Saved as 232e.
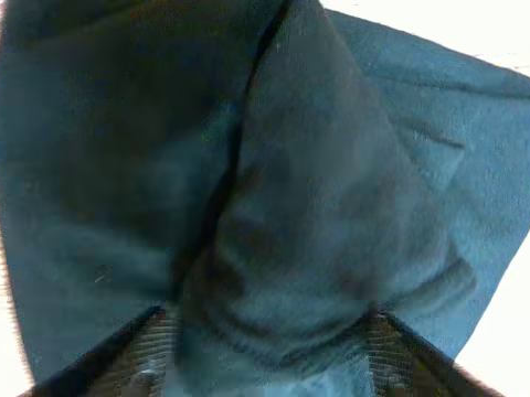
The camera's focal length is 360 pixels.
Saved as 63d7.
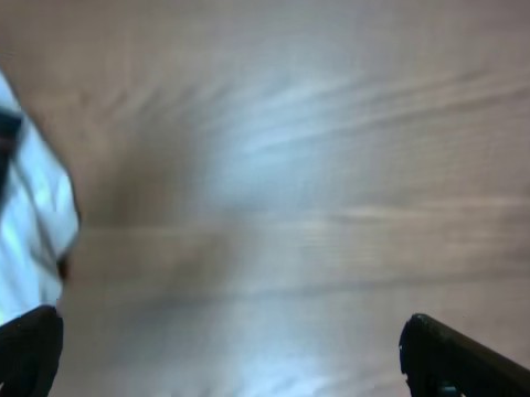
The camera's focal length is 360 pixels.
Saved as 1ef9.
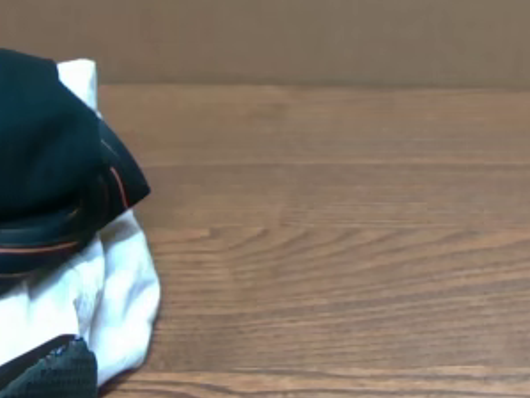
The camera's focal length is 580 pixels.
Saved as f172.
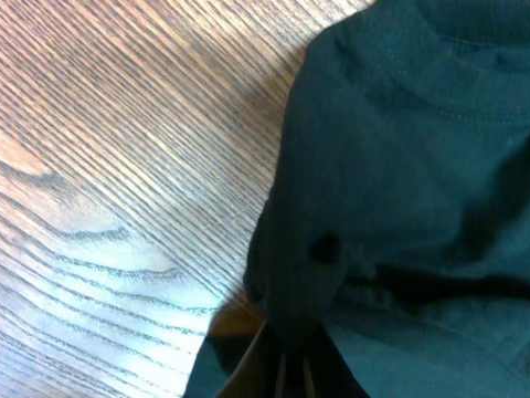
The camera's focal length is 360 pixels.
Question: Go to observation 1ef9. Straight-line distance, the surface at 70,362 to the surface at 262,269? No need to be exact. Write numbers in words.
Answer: twenty-eight centimetres

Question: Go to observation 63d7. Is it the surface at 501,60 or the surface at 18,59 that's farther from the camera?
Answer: the surface at 501,60

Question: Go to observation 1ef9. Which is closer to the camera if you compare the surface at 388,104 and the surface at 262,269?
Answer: the surface at 262,269

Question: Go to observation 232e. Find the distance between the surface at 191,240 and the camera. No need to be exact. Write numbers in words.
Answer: fourteen centimetres

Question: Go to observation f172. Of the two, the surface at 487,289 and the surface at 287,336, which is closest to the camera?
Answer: the surface at 287,336

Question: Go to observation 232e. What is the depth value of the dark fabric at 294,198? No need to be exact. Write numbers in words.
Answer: eleven centimetres

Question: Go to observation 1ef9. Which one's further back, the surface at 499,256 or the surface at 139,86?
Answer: the surface at 139,86

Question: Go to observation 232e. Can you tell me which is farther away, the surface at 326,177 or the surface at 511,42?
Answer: the surface at 511,42

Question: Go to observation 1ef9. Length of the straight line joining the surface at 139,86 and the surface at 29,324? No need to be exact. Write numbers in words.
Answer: forty centimetres

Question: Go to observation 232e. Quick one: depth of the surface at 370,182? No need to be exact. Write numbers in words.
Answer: twelve centimetres

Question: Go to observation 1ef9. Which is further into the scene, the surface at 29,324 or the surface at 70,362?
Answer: the surface at 29,324

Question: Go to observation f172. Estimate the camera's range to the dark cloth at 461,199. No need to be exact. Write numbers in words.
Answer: seventeen centimetres

